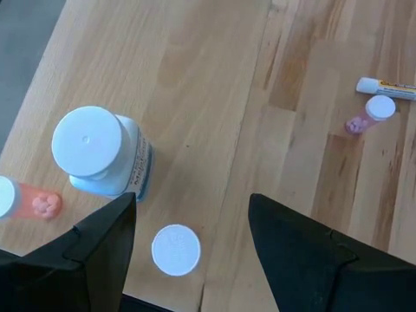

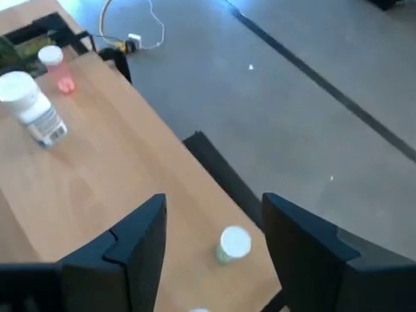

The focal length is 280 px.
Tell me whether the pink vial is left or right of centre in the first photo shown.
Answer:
Right
